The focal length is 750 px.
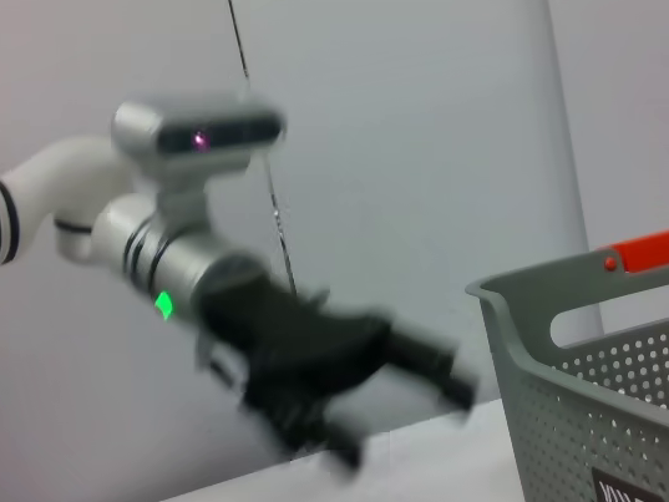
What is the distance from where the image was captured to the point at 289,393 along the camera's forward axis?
449 millimetres

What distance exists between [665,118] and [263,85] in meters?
0.422

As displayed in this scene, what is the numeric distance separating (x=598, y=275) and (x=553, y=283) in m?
0.039

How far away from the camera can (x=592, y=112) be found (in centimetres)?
85.2

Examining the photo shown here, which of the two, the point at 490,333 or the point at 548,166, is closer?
the point at 490,333

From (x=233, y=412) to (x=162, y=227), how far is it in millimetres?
402

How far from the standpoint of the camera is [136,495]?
846 millimetres

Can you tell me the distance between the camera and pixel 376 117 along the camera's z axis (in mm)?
869

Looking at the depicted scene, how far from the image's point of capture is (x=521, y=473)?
19.32 inches

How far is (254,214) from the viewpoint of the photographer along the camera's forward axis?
2.802 feet

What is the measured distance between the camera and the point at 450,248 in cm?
90.0

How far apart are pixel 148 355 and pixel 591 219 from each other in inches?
21.06

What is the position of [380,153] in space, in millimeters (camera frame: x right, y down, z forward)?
(53, -113, 874)

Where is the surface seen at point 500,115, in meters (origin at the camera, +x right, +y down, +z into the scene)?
(0.196, -0.161, 0.894)

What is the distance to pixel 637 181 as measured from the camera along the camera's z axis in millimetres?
815

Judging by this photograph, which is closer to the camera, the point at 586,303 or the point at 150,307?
the point at 586,303

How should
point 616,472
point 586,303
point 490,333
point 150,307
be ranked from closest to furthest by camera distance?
point 616,472 < point 490,333 < point 586,303 < point 150,307

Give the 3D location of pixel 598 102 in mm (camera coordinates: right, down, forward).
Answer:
(291, -164, 838)

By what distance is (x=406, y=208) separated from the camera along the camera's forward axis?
0.887m

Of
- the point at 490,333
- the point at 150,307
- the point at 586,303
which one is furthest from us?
the point at 150,307

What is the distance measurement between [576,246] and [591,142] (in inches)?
5.25

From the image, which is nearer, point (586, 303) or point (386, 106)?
point (586, 303)

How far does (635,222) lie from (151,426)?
0.581m
